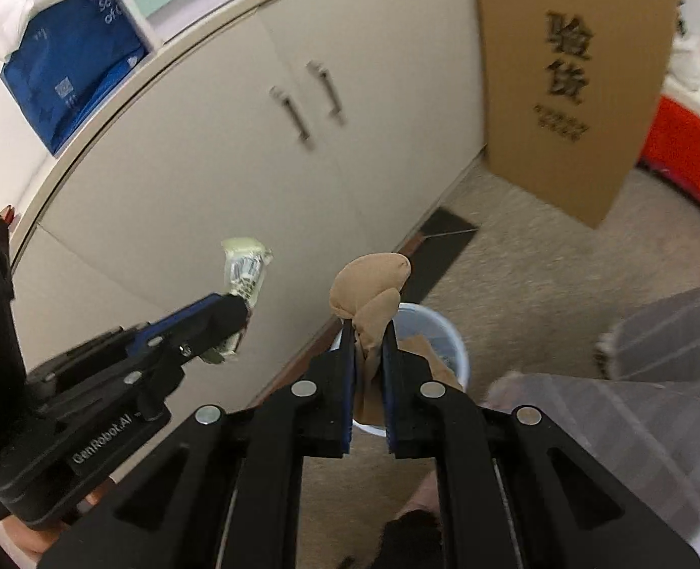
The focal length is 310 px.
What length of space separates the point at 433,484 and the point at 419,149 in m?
0.780

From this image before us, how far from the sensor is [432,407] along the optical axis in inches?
2.86

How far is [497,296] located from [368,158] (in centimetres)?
49.7

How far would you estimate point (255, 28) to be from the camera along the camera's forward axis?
0.897 feet

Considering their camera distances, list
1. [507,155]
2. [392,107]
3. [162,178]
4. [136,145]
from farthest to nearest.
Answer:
[507,155], [392,107], [162,178], [136,145]

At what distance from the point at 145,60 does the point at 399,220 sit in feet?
2.192

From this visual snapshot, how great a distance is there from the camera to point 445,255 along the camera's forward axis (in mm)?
865

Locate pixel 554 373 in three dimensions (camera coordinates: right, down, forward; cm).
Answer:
(50.1, 23.8, 63.6)

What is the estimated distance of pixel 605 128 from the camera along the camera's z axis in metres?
0.463

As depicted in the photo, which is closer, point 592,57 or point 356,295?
point 356,295

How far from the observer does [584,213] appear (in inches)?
28.31

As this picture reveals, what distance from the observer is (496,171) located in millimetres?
892

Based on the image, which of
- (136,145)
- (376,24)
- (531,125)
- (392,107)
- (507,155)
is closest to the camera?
(136,145)

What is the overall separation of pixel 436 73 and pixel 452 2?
17.6 centimetres

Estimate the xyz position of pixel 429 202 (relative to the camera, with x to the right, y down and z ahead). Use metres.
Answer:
(0.223, -0.229, 0.836)

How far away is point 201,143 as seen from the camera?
1.096 ft

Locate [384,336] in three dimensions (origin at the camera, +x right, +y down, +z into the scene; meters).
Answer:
(0.011, 0.018, 0.104)

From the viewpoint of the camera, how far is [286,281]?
618 millimetres

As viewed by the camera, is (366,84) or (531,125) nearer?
(366,84)

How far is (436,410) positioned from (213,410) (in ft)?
0.186

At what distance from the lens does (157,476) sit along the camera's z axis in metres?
0.050

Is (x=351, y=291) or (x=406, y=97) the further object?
(x=406, y=97)

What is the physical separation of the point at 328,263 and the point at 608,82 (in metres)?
0.746
